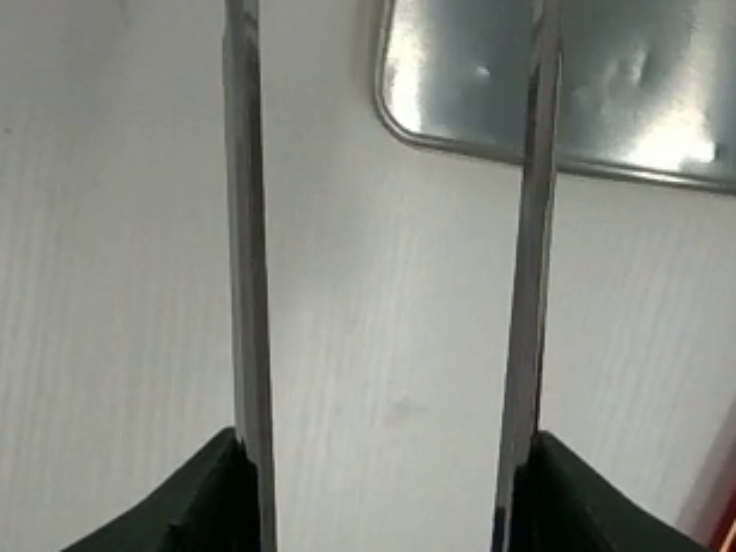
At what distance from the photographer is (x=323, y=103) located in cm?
32.4

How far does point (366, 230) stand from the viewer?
0.333 metres

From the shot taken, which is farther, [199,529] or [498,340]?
[498,340]

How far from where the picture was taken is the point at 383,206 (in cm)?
33.2

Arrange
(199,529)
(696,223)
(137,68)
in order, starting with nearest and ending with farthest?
(199,529) < (137,68) < (696,223)

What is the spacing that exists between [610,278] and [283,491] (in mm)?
144

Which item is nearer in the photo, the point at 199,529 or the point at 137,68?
the point at 199,529

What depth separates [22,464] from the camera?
33.7 cm

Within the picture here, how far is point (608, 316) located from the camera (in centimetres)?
34.5

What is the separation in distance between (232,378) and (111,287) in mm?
53

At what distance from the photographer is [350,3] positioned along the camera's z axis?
0.319 meters

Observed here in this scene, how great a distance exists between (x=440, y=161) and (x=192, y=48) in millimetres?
91

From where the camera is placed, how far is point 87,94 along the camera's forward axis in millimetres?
318

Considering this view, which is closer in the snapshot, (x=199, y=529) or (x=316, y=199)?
(x=199, y=529)

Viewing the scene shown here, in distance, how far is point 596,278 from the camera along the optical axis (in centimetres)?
34.2

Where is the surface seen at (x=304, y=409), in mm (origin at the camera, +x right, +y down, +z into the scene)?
(-23, 49, 342)

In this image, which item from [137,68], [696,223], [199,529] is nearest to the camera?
[199,529]

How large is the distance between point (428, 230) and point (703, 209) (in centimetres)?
10.2

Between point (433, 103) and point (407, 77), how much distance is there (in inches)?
0.50

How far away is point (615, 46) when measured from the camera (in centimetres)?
32.8

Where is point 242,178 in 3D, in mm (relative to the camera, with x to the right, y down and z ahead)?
(-43, -33, 326)

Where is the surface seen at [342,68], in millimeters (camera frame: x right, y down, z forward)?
(-8, -70, 322)

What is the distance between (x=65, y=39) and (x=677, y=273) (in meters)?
0.228
